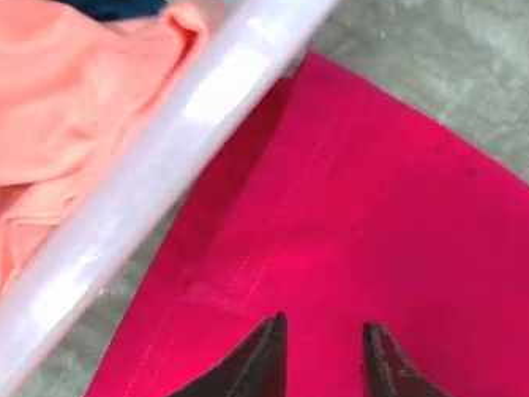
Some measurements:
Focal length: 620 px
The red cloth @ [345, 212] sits 83 mm from the gripper's fingertips.
